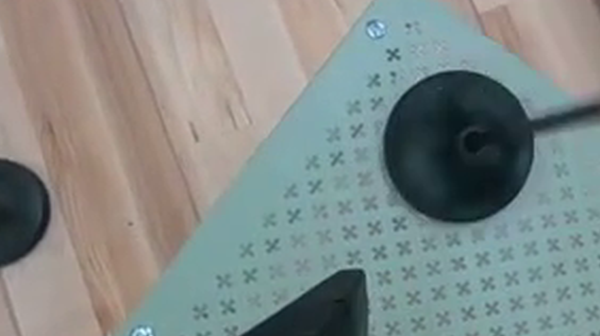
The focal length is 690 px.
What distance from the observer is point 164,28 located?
506mm

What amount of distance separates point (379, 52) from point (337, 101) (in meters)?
0.031

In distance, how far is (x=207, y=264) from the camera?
312 millimetres

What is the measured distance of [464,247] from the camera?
30.4 centimetres

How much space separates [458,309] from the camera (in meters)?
0.299

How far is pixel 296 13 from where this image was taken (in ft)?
1.643

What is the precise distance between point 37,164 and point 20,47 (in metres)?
0.082

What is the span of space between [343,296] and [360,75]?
0.239 meters

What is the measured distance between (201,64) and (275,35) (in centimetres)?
5.4

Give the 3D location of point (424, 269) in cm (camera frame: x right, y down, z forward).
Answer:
(5.6, 4.5, 30.4)

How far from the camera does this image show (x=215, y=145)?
48.5 centimetres

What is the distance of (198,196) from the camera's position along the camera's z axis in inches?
18.83

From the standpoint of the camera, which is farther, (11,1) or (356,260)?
(11,1)

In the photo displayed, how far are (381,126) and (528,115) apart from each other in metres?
0.069

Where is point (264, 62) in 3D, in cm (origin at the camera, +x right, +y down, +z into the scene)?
(-2.2, -7.2, 49.5)

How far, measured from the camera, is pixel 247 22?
50.2 centimetres

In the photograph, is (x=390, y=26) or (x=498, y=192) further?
(x=390, y=26)

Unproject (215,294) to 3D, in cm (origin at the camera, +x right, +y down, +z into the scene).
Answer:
(-3.4, 5.4, 30.9)

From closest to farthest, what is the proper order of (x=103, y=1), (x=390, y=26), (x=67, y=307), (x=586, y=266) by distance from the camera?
(x=586, y=266)
(x=390, y=26)
(x=67, y=307)
(x=103, y=1)

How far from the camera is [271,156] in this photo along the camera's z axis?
320 mm

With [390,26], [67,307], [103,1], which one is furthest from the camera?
[103,1]

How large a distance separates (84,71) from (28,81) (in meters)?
0.035

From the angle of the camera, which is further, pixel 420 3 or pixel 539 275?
pixel 420 3
